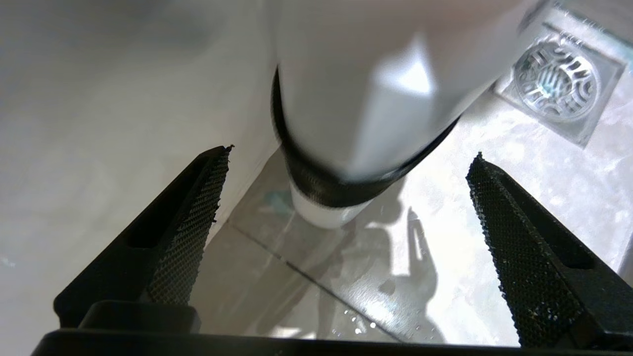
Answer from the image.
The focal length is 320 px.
The point at (509, 229) lies at roughly 0.09m from the camera.
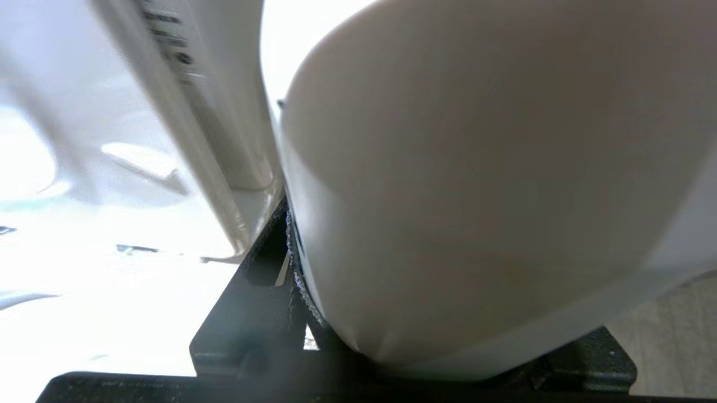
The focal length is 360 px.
The point at (164, 358) lies at roughly 0.36m from the camera.
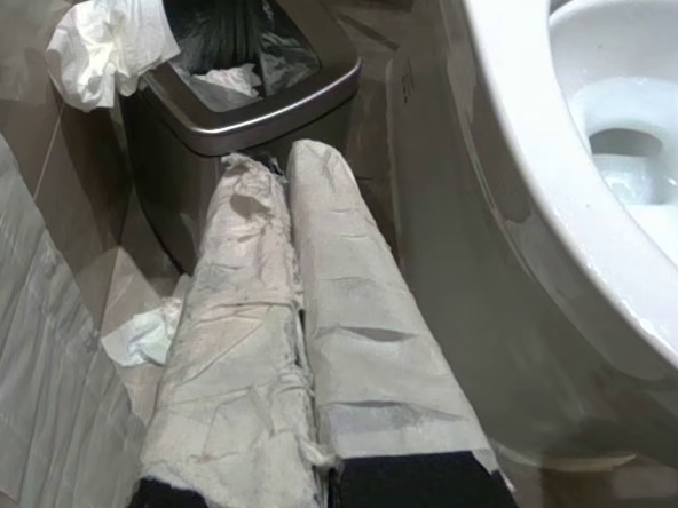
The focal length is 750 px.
The point at (66, 438) lies at roughly 0.36m from the camera.
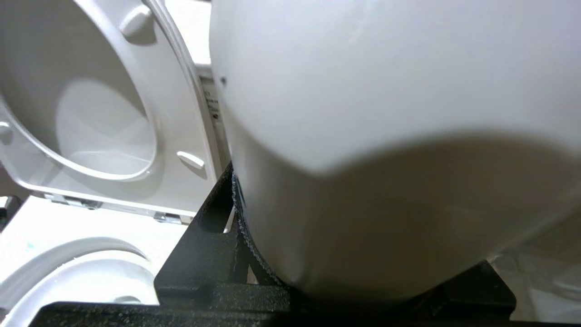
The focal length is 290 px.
The point at (204, 72) lies at roughly 0.36m from the camera.
